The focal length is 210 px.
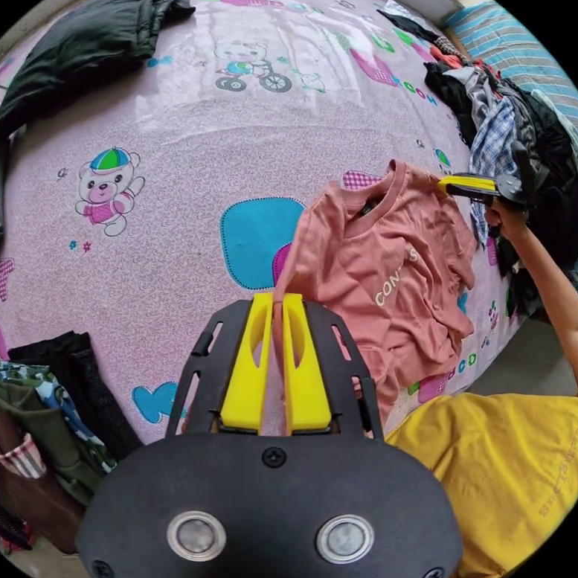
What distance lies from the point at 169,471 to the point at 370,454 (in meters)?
0.056

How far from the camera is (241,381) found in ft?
0.237

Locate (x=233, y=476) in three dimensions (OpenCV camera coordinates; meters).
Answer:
(-0.013, 0.048, 0.039)

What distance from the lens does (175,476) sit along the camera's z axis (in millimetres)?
35

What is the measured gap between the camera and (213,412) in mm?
60

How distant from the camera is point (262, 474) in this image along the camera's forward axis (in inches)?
1.58

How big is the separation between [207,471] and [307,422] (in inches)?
1.38

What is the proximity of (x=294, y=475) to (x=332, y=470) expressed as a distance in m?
0.010

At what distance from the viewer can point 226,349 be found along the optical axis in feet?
0.271

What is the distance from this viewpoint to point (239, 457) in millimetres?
43

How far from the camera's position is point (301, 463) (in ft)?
0.143

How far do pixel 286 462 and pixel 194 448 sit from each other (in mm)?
26

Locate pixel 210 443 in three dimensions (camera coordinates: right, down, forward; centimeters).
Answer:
(-2.1, 4.3, 4.5)

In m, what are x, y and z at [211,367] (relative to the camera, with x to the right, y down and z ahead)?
(-0.030, 0.031, 0.074)

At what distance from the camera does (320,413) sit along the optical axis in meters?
0.063

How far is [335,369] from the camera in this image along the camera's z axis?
3.11 inches
